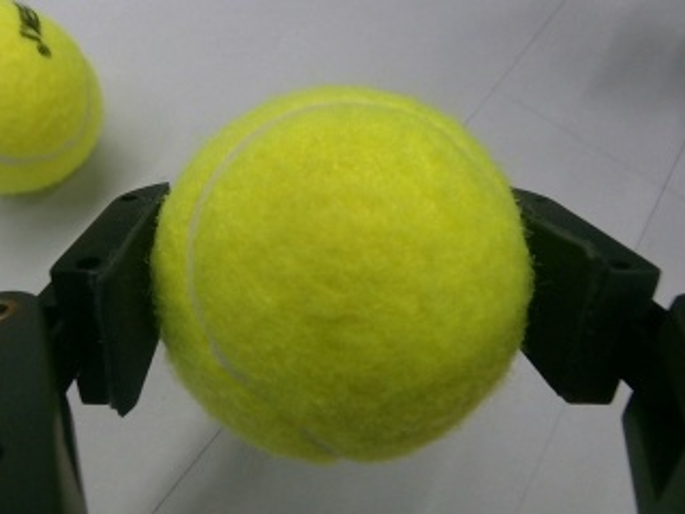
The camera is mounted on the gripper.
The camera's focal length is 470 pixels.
1. What's the z-distance of the point at <390, 313> from the camera? A rough figure will do. Reply in plain English.
Close to 7cm.
2. Based on this photo, what's the distance between the point at <651, 195> and the point at <619, 251>? A rough figure will do. Reply in plain English.
Straight line: 18cm.
3. Need to know the nearer one: the point at <292, 131> or the point at <651, 195>. Reply in plain English.
Closer: the point at <292, 131>
4. Which one is closer to the lens, the point at <388, 202> or the point at <559, 228>, in this image? Reply in plain English.
The point at <388, 202> is closer.
5. How long would a straight line from the point at <390, 313> to the point at <559, 228> be? A rough figure will do. Reply in plain English.
Close to 4cm.
6. Find out if the point at <596, 245> is farther than 4cm from the camera
yes
